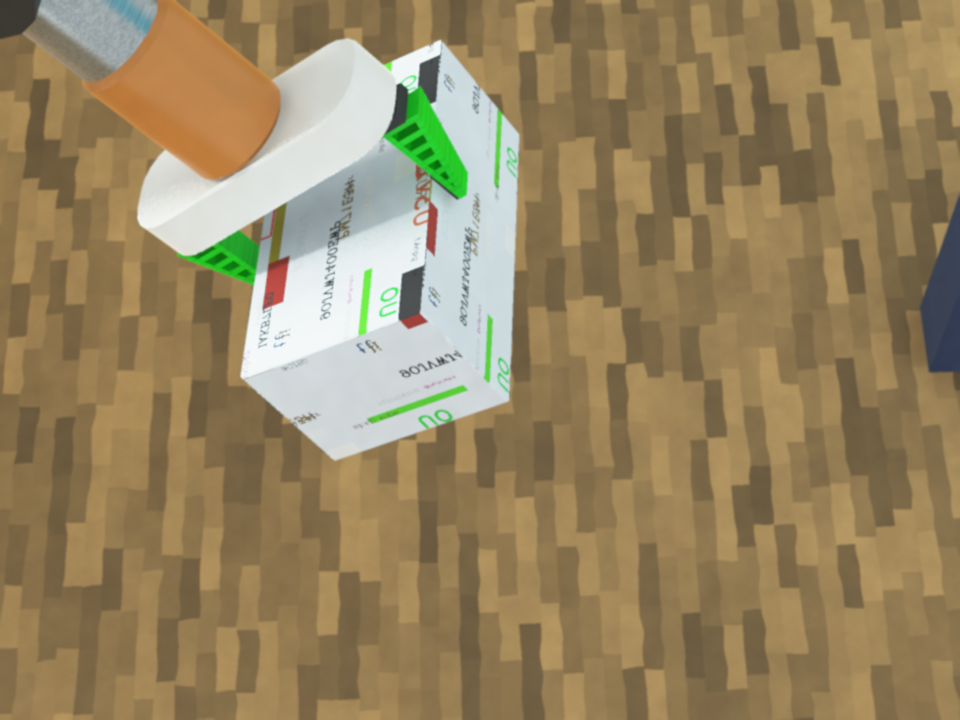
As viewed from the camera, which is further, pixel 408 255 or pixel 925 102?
pixel 925 102

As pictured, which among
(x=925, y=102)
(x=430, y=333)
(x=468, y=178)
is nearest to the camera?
(x=430, y=333)

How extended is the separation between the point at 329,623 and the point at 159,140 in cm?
126.7

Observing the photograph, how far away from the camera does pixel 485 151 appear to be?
881 mm

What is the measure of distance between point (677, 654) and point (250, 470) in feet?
1.602

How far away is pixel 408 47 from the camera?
2318 millimetres

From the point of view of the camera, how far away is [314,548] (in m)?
2.042

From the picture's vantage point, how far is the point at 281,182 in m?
0.803

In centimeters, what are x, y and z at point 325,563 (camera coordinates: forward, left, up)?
(203.5, 16.0, -21.0)

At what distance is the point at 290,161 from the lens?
79.3cm

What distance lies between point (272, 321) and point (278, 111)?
89mm

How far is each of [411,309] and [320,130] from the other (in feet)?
0.261

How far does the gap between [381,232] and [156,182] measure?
0.104 meters

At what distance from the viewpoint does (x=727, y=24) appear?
7.598 ft

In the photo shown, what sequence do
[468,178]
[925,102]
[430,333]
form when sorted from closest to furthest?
1. [430,333]
2. [468,178]
3. [925,102]

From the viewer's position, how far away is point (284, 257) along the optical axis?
848 mm

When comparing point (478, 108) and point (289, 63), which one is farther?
point (289, 63)

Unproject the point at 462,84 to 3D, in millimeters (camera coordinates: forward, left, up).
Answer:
(882, 8, 123)

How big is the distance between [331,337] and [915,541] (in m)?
1.337

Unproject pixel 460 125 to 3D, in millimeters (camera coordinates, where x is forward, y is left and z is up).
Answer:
(866, 9, 103)

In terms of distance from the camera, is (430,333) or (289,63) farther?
(289,63)

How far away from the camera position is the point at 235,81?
0.784m

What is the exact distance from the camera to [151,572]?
2.037m
